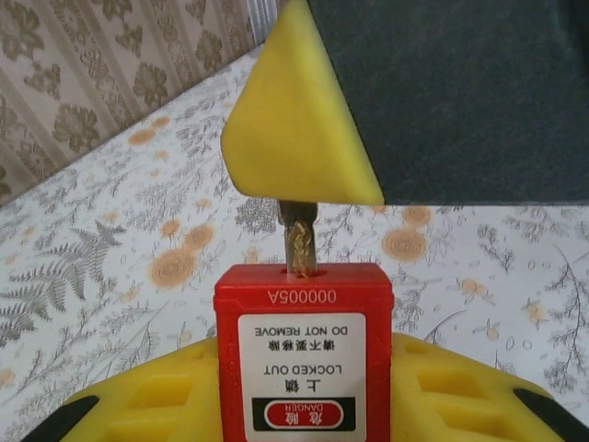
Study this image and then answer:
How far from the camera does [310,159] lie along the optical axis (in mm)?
62

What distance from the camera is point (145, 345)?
0.955ft

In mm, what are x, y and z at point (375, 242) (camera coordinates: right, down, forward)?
(73, 20, 336)

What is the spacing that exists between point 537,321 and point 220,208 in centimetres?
30.8

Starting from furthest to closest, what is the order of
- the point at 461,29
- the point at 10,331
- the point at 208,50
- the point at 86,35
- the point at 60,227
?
the point at 208,50
the point at 86,35
the point at 60,227
the point at 10,331
the point at 461,29

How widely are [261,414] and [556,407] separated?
55 mm

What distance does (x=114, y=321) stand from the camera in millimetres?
310

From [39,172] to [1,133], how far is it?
0.066 metres

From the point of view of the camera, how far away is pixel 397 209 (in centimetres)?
36.3

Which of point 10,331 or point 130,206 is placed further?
point 130,206

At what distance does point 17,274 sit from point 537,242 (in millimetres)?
501

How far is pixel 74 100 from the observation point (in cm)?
50.8

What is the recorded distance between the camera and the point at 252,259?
341 mm

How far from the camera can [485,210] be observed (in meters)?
0.347

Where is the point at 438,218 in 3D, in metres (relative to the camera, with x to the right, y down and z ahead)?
(0.137, -0.003, 0.347)

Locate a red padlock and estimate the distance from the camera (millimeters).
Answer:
(304,318), 75 millimeters

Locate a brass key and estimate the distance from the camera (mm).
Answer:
[300, 241], 82 mm

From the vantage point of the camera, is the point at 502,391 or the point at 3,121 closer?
the point at 502,391

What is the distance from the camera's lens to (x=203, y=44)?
0.656m
